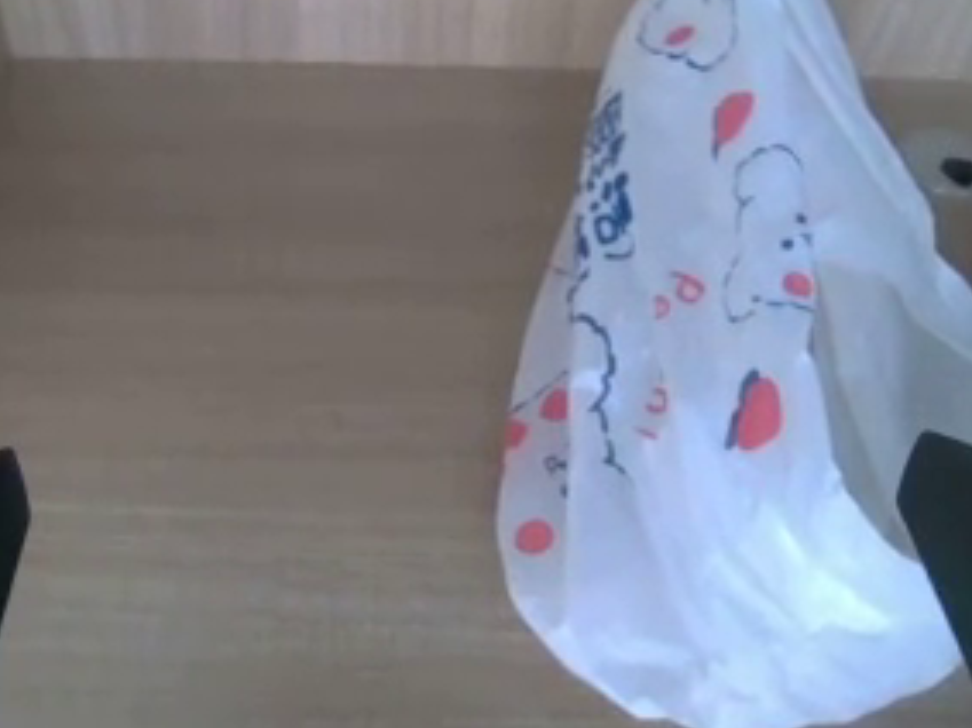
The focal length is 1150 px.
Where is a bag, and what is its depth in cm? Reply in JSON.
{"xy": [760, 338], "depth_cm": 40.7}
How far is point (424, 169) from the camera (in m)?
0.664
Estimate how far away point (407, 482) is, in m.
0.539
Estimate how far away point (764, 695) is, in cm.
42.5
